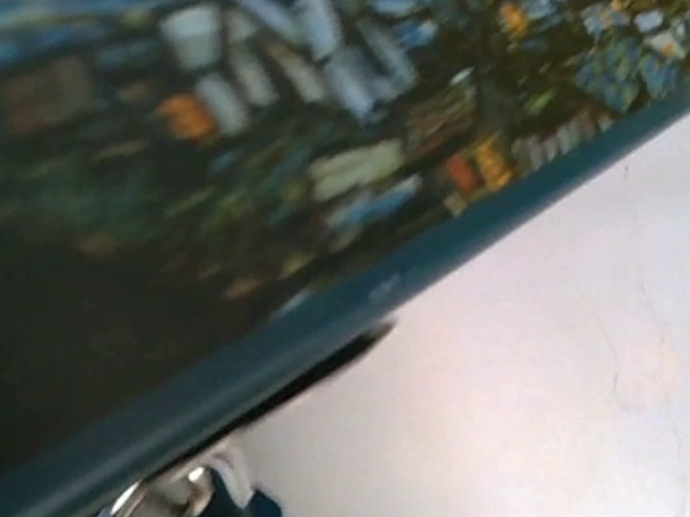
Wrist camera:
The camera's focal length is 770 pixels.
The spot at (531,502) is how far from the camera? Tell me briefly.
About 150 mm from the camera.
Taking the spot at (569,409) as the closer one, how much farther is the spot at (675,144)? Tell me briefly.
By about 80 mm.
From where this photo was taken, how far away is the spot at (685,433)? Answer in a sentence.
The camera is 188 mm from the spot at (685,433).
